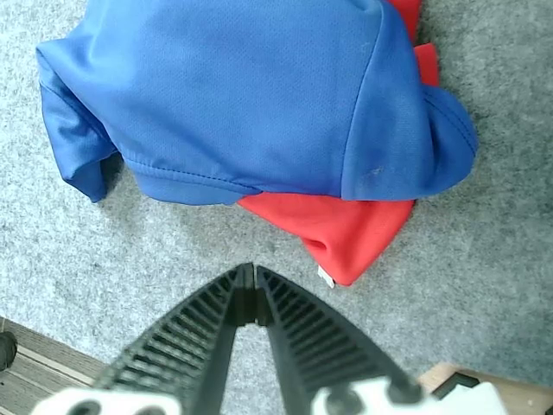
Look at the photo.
**Question:** How far is point (7,74) from me, looking through this camera? In centimetres, please.
**Answer:** around 35.7 cm

**Question:** What's the range from the camera to the red shirt at (346,233)? In centimetres, please.
**Answer:** around 23.6 cm

**Question:** Work out how far point (409,88) is from the camera's viewpoint. In centimetres, please.
**Answer:** around 18.5 cm

**Question:** Which of these is closer to the viewer: the blue shirt at (251,96) or point (371,266)?
**Answer:** the blue shirt at (251,96)

**Question:** Estimate the camera's range to point (16,372). In centimetres, please.
**Answer:** around 133.0 cm

**Question:** how far past point (362,131) is point (402,262), depth-wise
In centimetres, please.
**Answer:** around 5.6 cm

